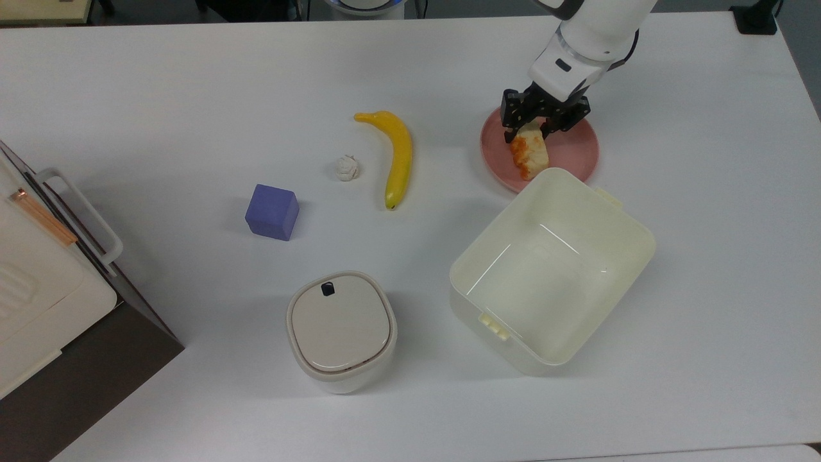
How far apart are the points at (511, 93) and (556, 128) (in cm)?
11.1
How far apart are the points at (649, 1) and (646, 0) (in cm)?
0.7
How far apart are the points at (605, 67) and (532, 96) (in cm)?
11.9
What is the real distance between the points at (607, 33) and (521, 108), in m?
0.209
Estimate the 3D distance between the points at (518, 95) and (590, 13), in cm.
17.8
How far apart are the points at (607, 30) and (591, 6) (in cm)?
3.6
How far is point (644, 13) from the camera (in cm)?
68.3
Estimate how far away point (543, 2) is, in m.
0.723
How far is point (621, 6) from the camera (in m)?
0.671
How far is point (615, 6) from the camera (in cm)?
67.5
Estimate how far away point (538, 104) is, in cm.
86.1
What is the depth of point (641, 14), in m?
0.684
